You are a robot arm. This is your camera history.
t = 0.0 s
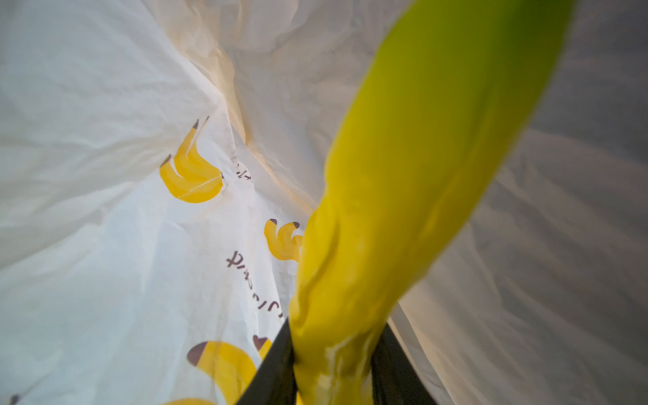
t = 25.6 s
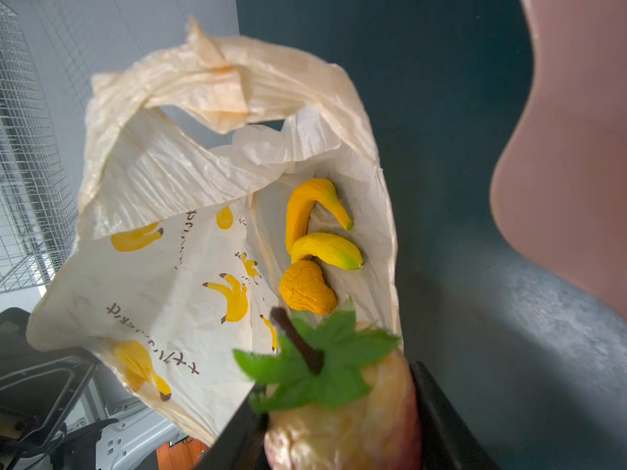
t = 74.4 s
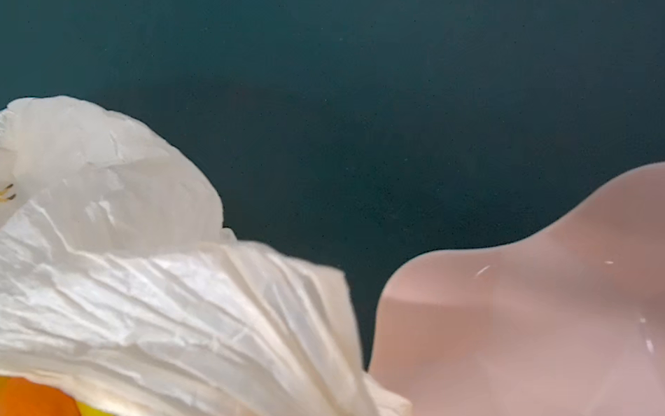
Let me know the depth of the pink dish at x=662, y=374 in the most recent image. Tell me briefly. 21.5 centimeters, roughly.
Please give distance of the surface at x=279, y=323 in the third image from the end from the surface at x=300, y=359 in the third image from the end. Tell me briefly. Roughly 10.1 centimeters.
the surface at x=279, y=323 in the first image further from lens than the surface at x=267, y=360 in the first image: Yes
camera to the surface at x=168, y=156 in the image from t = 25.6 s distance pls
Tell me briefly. Looks like 12.4 centimeters.
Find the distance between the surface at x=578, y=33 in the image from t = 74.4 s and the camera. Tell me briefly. Close to 29.5 centimeters.
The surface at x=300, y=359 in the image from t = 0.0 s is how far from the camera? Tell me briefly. Somewhere near 7.2 centimeters.
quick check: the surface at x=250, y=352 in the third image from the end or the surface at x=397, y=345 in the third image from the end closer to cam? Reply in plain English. the surface at x=397, y=345 in the third image from the end
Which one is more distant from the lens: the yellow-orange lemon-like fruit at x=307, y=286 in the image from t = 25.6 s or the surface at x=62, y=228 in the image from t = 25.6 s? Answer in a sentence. The surface at x=62, y=228 in the image from t = 25.6 s sits farther back.
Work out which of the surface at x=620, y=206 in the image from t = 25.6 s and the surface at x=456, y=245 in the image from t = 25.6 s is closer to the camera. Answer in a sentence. It's the surface at x=620, y=206 in the image from t = 25.6 s.
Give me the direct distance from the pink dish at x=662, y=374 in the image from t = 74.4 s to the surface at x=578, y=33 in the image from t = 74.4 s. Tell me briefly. Straight line: 16.9 centimeters.
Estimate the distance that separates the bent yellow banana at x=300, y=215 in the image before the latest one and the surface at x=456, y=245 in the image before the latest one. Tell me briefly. Somewhere around 23.2 centimeters.
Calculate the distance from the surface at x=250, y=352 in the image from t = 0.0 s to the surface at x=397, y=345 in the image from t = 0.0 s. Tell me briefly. About 13.2 centimeters.
